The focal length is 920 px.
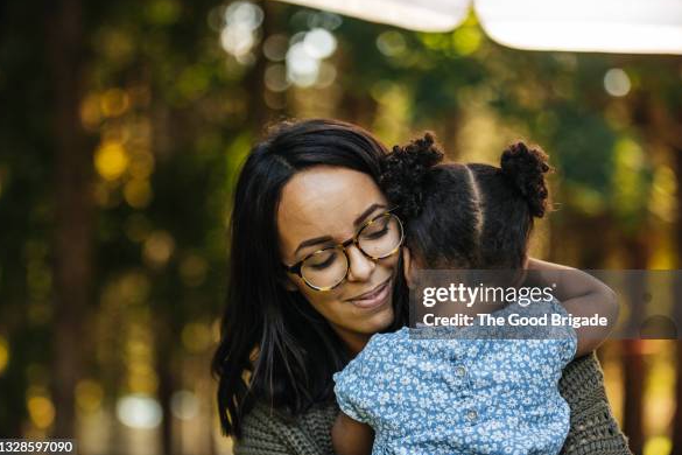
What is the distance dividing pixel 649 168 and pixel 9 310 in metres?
6.28

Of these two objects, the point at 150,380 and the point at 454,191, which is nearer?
the point at 454,191

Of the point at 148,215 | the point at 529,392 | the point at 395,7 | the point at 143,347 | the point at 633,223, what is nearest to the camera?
the point at 529,392

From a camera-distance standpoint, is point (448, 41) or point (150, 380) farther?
point (150, 380)

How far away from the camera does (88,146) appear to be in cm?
797

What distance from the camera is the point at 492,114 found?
6.56m

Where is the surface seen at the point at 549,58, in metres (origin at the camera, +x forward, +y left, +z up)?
(5.98, -1.36, 1.10)

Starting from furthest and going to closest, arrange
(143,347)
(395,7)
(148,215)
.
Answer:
(143,347)
(148,215)
(395,7)

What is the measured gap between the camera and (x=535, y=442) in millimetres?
1838

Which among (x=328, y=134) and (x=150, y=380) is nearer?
(x=328, y=134)

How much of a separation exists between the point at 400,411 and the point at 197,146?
7.86 m

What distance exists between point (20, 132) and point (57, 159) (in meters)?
1.63

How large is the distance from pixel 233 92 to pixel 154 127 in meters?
2.15

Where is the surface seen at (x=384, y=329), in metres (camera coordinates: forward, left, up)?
(2.13, -0.10, -0.24)

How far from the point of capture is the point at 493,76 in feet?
19.6

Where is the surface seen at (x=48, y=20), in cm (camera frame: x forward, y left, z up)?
(655, 209, 148)

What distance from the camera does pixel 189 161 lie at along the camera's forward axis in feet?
29.6

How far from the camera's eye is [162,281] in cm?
956

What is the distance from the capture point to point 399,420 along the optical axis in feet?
6.20

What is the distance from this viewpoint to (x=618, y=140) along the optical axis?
5.75 metres

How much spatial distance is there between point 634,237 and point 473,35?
4.92 m

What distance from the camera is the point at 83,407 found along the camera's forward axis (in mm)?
12874

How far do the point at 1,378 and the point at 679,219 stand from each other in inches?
246
